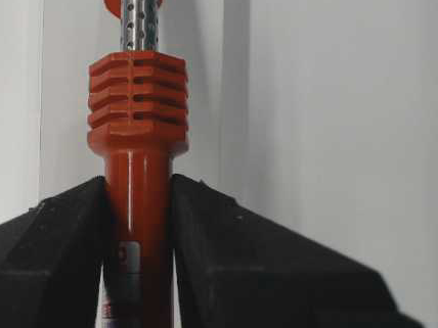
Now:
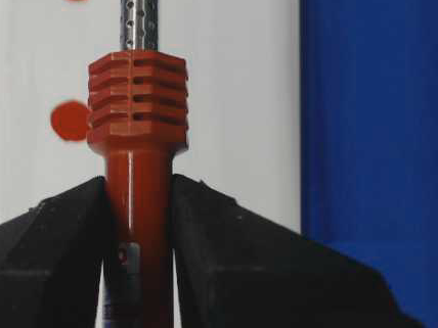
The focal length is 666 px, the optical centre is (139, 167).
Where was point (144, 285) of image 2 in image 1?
moved
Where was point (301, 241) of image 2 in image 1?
on the gripper
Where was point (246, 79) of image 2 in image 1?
[353, 114]
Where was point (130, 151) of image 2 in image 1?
moved
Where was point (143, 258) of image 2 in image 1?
moved
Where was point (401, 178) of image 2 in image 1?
out of view
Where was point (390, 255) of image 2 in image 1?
out of view
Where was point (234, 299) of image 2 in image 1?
on the gripper
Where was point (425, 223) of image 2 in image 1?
out of view
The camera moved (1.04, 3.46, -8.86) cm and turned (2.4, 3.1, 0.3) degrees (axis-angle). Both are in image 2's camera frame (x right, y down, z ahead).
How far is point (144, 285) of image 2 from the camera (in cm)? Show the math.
Match in image 1: it moved, so can't triangulate
Depth by eye ~ 14.4 cm
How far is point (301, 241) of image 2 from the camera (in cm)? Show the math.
Match in image 1: it moves with the camera, so can't triangulate
Depth by eye ~ 10.0 cm
